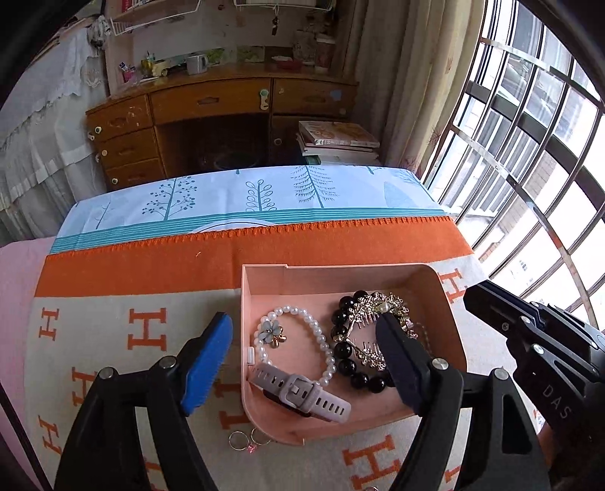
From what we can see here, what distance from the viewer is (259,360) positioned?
167 mm

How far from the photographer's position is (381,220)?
29.5 centimetres

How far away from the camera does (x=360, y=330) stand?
0.192 m

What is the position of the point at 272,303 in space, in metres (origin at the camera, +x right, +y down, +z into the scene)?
(-0.026, 0.043, 0.208)

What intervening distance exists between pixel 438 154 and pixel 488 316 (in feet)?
2.752

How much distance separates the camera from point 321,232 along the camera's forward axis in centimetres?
27.0

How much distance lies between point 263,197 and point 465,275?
294 mm

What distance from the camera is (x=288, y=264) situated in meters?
0.240

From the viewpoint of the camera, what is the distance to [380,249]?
0.266m

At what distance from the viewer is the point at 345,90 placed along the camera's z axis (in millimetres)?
748

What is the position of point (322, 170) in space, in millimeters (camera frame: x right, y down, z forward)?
(35, -138, 357)

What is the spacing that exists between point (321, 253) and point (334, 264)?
1.9 cm

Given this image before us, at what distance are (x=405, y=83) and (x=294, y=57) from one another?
78.9 centimetres

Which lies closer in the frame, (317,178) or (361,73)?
(317,178)

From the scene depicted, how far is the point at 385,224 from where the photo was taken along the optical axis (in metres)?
0.293

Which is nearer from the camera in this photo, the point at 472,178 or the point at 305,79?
the point at 305,79

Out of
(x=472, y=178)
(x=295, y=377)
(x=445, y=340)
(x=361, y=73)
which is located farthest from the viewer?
(x=472, y=178)

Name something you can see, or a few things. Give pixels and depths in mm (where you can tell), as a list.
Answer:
- gold hair comb (372, 306): 199 mm
- orange-and-cream blanket (143, 272): 213 mm
- pale blue flower charm (273, 332): 186 mm
- pink tray (341, 270): 190 mm
- pearl bracelet (321, 339)
- grey watch (302, 394): 118 mm
